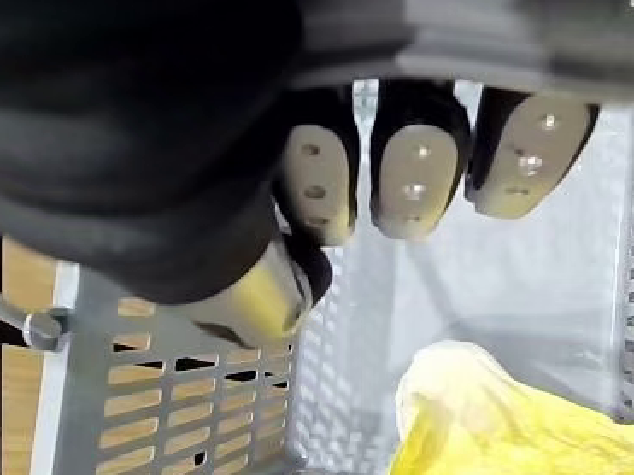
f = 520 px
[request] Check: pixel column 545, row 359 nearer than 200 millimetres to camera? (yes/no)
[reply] no
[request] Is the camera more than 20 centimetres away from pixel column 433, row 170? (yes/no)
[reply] no
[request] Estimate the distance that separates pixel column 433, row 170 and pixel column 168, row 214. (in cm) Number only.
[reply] 4.7
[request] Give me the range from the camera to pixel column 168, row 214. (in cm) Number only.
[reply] 6.2
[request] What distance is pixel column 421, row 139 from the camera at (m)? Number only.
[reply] 0.083
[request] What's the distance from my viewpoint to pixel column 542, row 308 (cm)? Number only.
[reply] 31.6
